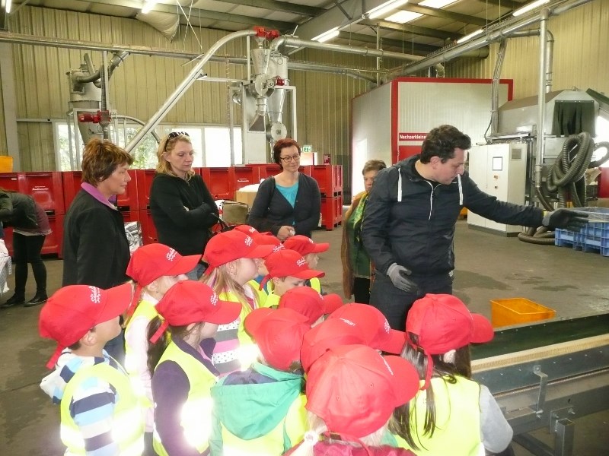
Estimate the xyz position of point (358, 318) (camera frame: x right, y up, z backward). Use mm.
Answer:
(157, -261, -1321)

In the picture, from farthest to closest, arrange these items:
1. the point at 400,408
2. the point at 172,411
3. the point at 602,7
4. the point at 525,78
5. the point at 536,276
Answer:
the point at 525,78
the point at 602,7
the point at 536,276
the point at 172,411
the point at 400,408

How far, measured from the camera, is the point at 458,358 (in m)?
1.31

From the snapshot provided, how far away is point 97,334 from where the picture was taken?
138cm

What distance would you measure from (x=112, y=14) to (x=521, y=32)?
9.17 m

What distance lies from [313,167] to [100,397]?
7.68 metres

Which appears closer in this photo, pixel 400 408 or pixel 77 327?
pixel 400 408

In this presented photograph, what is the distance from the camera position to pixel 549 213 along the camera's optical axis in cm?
240

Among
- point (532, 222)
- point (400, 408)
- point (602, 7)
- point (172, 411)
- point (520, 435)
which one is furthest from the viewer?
point (602, 7)

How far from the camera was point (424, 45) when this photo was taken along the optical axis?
14.1 meters

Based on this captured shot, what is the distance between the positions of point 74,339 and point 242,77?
1232cm

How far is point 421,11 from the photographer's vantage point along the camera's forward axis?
10.5 metres

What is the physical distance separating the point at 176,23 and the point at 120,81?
6.52 ft

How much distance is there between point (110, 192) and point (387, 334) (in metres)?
1.35

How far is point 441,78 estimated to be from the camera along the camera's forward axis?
10.7 metres

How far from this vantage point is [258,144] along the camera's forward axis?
306 inches

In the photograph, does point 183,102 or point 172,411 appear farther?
point 183,102

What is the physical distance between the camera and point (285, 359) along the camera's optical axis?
121 cm

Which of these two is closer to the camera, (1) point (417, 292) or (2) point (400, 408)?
(2) point (400, 408)

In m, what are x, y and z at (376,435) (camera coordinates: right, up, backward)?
(0.14, -0.41, -0.90)

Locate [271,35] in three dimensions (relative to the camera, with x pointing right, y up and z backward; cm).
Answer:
(-60, 351, -831)

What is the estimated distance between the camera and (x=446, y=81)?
10.6 m

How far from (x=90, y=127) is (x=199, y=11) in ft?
15.8
